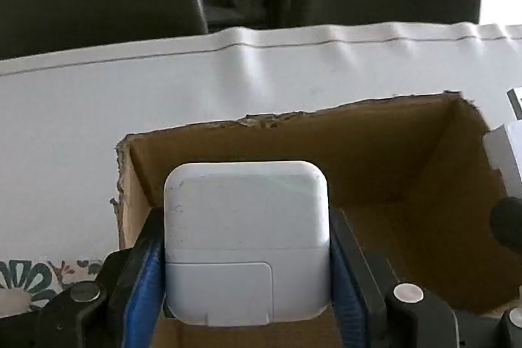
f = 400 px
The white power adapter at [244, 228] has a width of 41 millimetres.
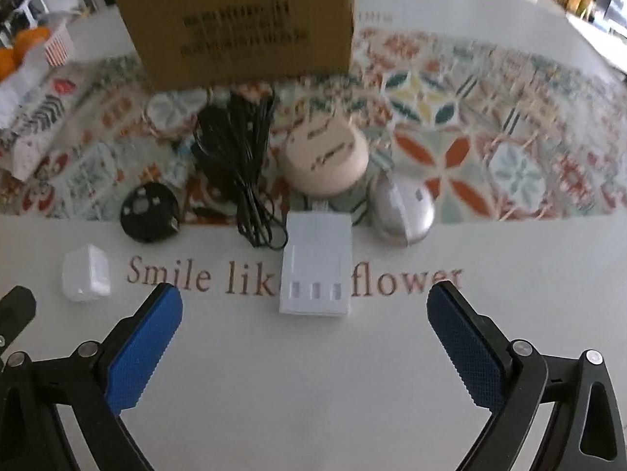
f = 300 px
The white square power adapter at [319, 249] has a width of 48 millimetres.
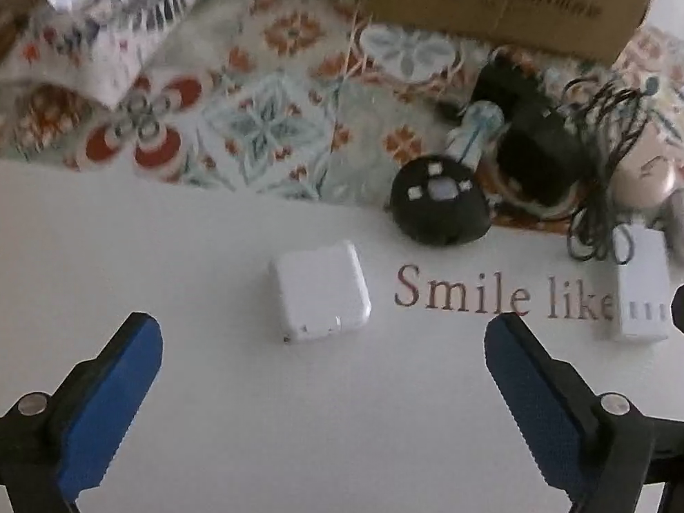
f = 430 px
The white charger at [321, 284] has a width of 41 millimetres.
